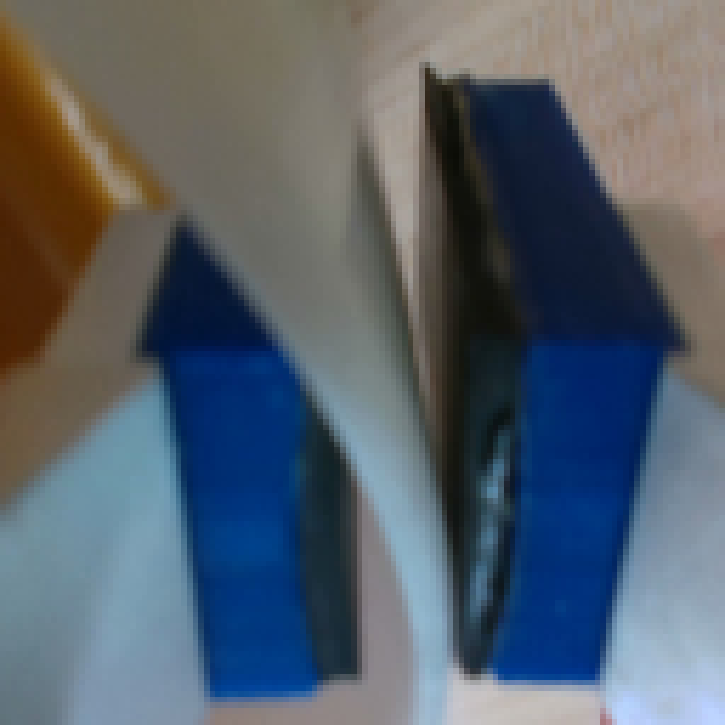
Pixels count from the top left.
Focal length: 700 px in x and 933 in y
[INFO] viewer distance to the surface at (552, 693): 23.4 centimeters.
